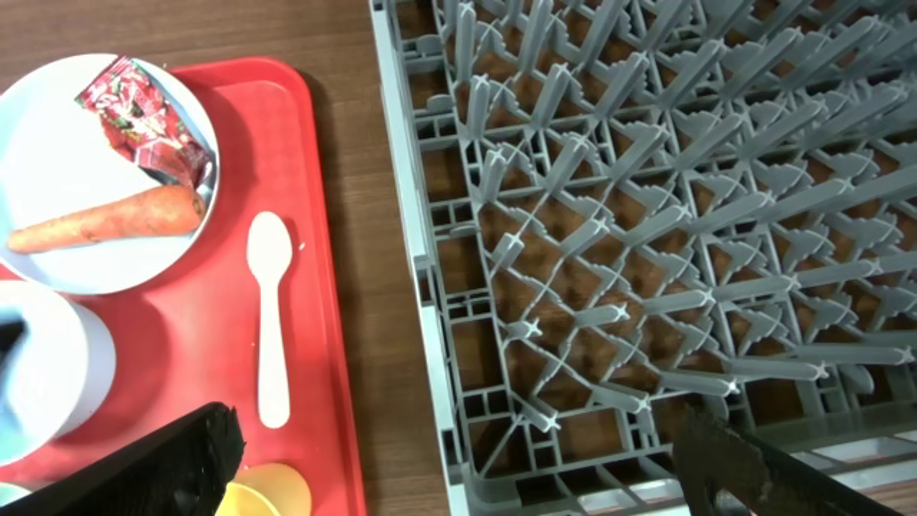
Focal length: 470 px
1. Assuming the fingertips can cover 58 cm in a straight line, is the red serving tray near (182,320) close enough for them to reach?
a) Yes b) No
a
2. which way from the jaws is the carrot near (161,212) in the image, right or left?
a) left b) right
a
3. Would the fingertips overshoot the carrot near (161,212) if the gripper advanced 20 cm?
a) Yes b) No
b
4. Take the red serving tray near (182,320) as the reference point: in the frame, is the carrot near (161,212) up or down from it?
a) up b) down
a
